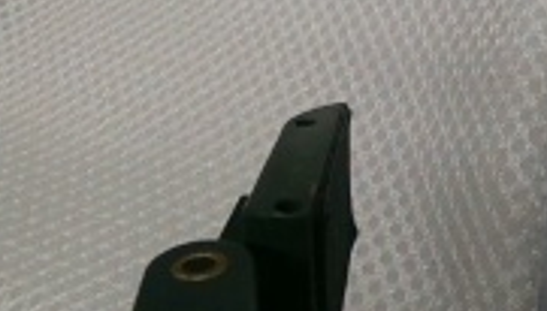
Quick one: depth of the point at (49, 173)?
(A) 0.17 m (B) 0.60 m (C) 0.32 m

A

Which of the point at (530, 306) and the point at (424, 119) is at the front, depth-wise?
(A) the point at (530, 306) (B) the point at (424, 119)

A

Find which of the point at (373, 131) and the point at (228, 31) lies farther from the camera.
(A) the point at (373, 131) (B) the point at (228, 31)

B

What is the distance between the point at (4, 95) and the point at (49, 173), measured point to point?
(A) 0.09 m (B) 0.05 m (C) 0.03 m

C

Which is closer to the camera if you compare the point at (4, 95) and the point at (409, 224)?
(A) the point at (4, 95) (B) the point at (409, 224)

B

